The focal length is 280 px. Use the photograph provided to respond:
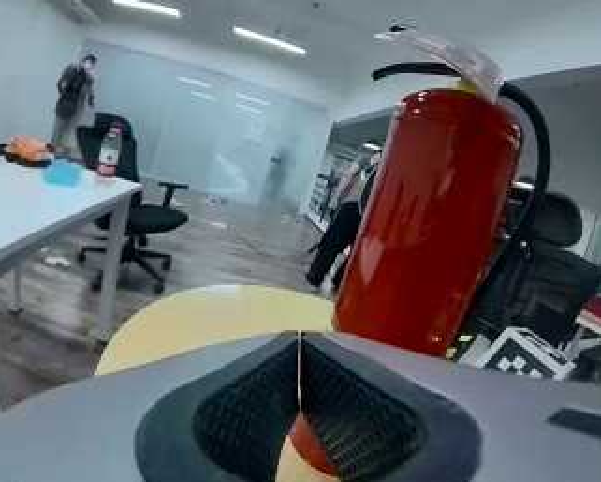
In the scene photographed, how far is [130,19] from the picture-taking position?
4053 millimetres

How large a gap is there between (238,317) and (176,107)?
552.5 cm

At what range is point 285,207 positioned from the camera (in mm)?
5819

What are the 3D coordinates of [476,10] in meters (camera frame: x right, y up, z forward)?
(1.895, 2.345, 2.080)

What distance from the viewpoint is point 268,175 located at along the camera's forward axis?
5.56 meters

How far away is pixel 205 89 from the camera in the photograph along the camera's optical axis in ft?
15.85

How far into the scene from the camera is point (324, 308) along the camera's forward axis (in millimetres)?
709

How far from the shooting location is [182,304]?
538 mm

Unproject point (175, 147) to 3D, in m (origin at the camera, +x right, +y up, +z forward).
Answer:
(-2.456, 1.773, 5.001)

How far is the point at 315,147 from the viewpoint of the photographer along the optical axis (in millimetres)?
5616

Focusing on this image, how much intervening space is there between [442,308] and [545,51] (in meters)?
2.53

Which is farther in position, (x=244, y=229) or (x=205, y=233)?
(x=244, y=229)

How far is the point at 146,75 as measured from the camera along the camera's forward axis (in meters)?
4.50

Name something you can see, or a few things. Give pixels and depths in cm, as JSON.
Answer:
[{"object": "extinguisher", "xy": [429, 222], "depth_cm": 22.5}]

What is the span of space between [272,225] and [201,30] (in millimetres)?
4130

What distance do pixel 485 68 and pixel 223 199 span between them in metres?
5.41

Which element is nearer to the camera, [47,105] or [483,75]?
[483,75]

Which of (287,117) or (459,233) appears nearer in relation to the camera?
(459,233)
